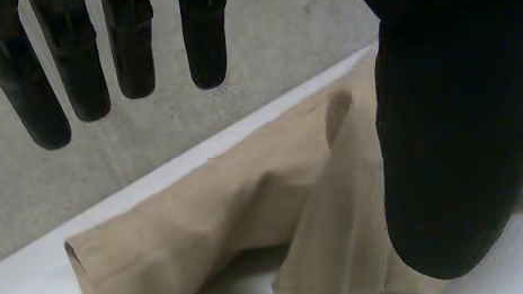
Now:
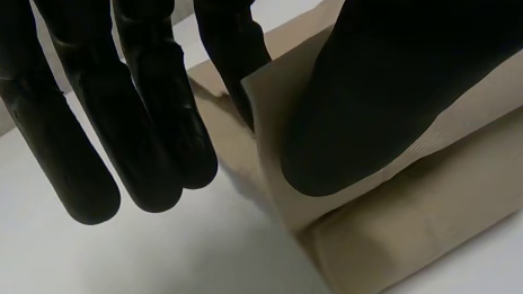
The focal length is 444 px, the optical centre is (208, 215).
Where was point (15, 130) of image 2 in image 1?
out of view
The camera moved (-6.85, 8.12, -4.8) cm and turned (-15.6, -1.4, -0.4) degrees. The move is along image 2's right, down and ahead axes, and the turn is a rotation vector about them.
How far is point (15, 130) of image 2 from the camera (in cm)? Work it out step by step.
Same point in image 1: out of view, so can't triangulate
Depth ≈ 61.2 cm
